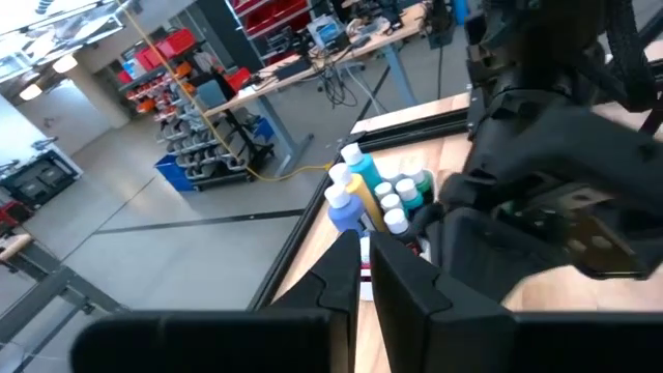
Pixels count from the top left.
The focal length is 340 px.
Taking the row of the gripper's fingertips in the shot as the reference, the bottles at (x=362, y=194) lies above it.
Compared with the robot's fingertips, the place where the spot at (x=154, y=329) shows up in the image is lower.
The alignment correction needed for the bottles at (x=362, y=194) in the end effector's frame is 3 centimetres to the right and 11 centimetres down.
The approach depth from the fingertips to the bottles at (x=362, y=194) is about 35 centimetres.
